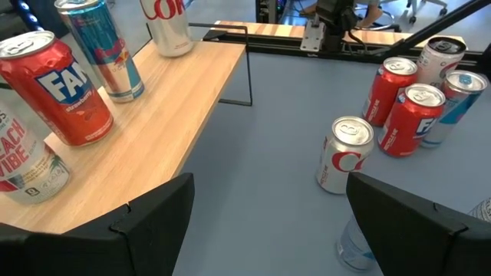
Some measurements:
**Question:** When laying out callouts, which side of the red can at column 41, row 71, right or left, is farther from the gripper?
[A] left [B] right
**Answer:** A

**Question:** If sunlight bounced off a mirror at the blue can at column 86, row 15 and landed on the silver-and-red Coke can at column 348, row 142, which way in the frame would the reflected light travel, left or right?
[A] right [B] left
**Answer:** A

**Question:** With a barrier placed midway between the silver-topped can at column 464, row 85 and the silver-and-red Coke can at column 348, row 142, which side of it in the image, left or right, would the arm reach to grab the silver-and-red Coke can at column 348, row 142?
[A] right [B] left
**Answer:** B

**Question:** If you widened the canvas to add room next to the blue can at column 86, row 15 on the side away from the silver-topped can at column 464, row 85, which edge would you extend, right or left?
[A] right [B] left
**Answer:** B

